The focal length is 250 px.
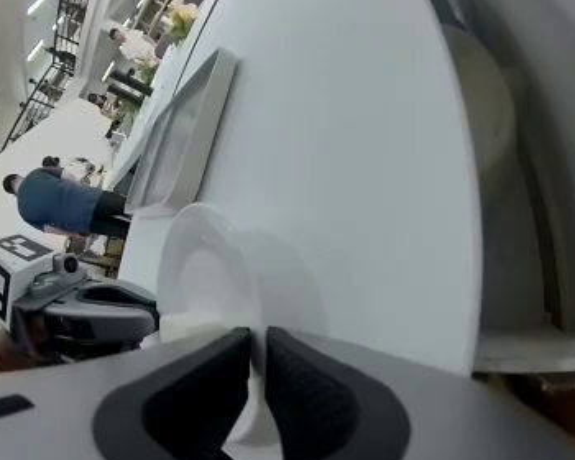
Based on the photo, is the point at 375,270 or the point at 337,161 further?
the point at 337,161

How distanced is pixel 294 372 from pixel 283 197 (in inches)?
4.39

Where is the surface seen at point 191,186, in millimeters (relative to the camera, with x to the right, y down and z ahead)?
(-102, -46, 247)

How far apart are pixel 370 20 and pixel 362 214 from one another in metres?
0.148

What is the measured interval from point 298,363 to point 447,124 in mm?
119

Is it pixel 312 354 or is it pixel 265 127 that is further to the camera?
pixel 265 127

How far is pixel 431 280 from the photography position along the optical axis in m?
0.097

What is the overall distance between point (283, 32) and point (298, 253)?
0.828ft

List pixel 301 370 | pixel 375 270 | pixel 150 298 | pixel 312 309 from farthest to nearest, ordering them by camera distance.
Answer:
1. pixel 150 298
2. pixel 312 309
3. pixel 375 270
4. pixel 301 370

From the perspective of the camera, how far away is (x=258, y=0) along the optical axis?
0.335 meters

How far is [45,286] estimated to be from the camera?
16.9 cm

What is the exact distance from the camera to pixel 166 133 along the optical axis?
0.414 meters

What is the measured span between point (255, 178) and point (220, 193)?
0.048 metres

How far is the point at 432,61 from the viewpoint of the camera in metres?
0.109

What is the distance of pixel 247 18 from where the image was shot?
34.3 centimetres

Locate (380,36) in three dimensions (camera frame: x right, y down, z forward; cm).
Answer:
(6.7, -12.8, 13.7)

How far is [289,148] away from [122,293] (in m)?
0.210

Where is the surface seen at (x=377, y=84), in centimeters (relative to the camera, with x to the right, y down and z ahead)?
(5.6, -8.6, 13.3)

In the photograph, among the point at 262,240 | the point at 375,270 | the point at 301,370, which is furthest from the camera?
the point at 262,240

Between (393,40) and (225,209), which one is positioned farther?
(225,209)

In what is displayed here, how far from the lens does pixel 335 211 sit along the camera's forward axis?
0.449 feet

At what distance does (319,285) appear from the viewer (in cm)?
14.1

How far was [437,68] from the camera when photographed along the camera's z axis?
0.106 m
